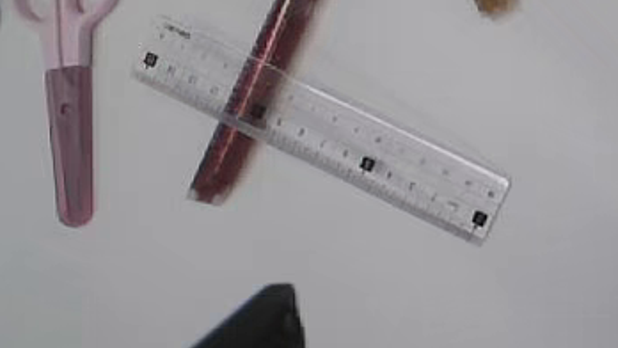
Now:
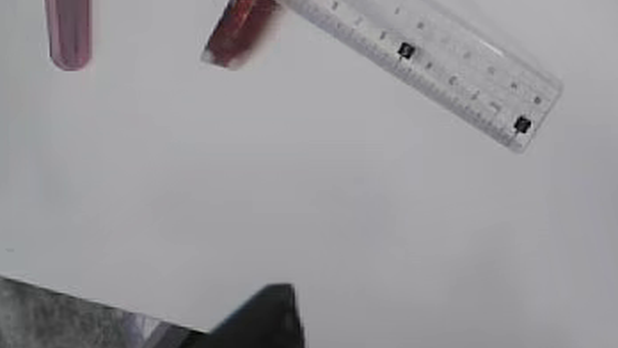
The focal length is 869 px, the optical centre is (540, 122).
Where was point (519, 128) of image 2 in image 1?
[477, 222]
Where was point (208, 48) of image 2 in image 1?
[193, 187]
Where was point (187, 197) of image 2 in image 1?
[180, 332]
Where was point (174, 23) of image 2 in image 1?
[165, 171]
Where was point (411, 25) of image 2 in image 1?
[369, 141]
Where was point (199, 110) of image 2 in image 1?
[189, 248]
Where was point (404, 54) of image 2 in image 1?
[365, 167]
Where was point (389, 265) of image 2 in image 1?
out of view
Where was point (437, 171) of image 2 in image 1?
[406, 274]
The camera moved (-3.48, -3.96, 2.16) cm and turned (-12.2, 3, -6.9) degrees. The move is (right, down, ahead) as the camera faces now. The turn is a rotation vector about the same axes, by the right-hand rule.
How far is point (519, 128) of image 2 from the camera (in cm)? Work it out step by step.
Same point in image 1: (477, 222)
Lens distortion: small
Corrected for the turn = (477, 222) rotated by (12.2, -3, 6.9) degrees = (431, 26)
Disparity in y = 26 - 128 = -102 px
Pixels from centre = 26 - 122 = -96 px
Depth = (focal length · move down - pixels from centre · move ahead) / disparity = (869 · (-3.96) - (-96) · 2.16) / (-102) = (-3441.24 - (-207.36)) / (-102) = -3233.88 / (-102) = 31.7 cm
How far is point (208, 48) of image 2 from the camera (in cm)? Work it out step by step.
Same point in image 1: (193, 187)
Lens distortion: small
Corrected for the turn = (193, 187) rotated by (12.2, -3, 6.9) degrees = (140, -46)
Disparity in y = -46 - 48 = -94 px
Pixels from centre = -46 - 122 = -168 px
Depth = (focal length · move down - pixels from centre · move ahead) / disparity = (869 · (-3.96) - (-168) · 2.16) / (-94) = (-3441.24 - (-362.88)) / (-94) = -3078.36 / (-94) = 32.7 cm
